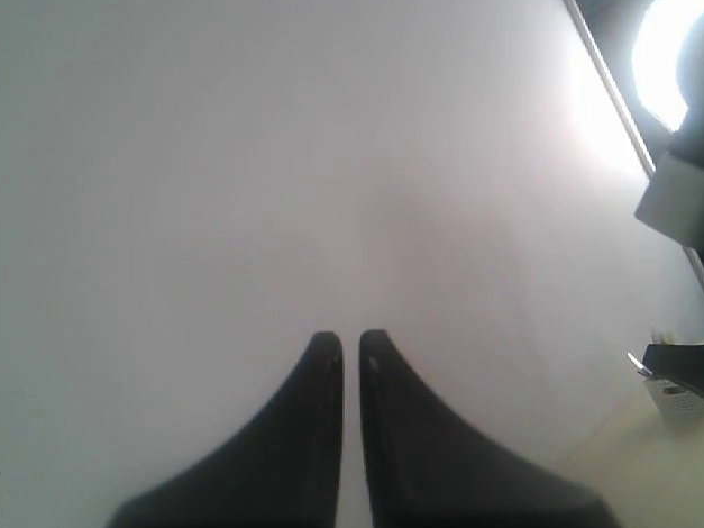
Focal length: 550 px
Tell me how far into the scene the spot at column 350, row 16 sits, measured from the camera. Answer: 1.259 meters
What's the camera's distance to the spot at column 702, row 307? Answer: 2.032 meters
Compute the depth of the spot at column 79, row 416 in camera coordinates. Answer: 0.678 meters
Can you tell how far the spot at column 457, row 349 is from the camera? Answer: 1.113 meters
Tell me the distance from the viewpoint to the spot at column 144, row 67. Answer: 0.874 meters
